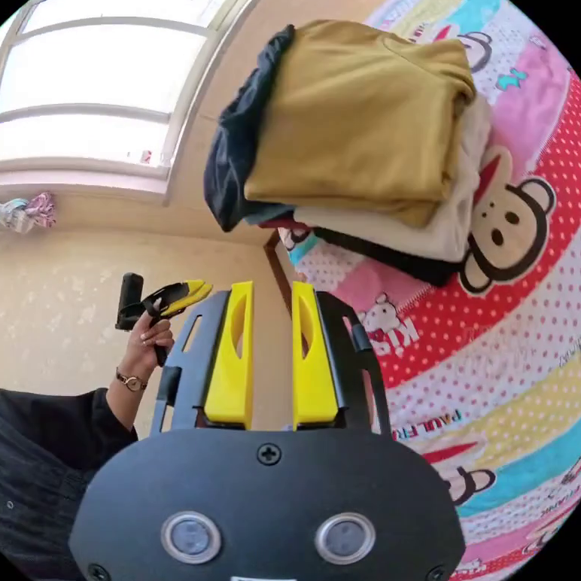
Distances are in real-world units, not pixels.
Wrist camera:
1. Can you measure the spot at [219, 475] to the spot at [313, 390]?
~41 millimetres
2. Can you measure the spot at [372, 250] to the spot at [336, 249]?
~65 millimetres
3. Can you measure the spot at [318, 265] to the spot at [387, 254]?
~120 millimetres
